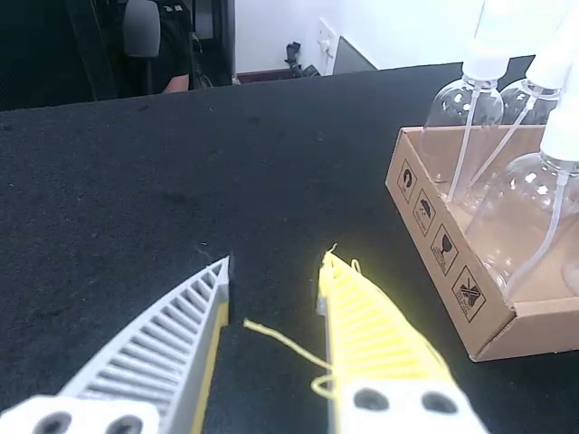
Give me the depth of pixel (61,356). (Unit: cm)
~22 cm
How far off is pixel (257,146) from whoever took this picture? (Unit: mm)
~376 mm
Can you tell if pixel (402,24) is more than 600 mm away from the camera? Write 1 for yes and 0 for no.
1
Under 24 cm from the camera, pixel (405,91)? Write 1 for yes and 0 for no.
0
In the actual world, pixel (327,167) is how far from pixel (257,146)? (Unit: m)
~0.07 m
